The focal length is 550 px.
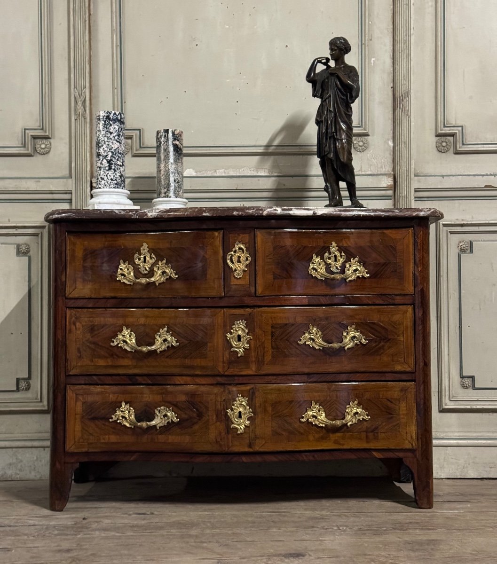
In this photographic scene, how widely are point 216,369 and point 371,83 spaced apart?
1.26 metres

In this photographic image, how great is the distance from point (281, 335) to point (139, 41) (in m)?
1.28

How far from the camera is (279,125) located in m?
2.08

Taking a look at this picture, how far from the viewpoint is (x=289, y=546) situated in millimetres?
1371

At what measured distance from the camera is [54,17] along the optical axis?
2059mm

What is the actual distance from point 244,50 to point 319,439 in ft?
4.70

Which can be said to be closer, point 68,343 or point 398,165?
point 68,343

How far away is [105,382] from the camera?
1545 millimetres

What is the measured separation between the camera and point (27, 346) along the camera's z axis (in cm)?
204

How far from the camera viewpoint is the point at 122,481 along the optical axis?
1913mm

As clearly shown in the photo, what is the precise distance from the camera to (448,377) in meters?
2.03

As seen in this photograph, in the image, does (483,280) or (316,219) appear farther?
(483,280)

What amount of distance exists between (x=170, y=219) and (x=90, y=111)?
796 mm

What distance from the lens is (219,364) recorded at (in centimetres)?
152

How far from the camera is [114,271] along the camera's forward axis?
5.08 ft

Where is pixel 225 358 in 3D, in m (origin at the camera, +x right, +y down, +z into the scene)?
(-0.06, 0.21, 1.52)

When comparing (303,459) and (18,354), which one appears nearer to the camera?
(303,459)

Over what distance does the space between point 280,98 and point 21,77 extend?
0.97 meters

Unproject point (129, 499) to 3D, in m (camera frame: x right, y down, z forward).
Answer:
(-0.37, 0.68, 1.73)

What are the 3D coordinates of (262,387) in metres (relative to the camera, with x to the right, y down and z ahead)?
(0.04, 0.29, 1.52)

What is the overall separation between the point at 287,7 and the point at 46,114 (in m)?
0.99
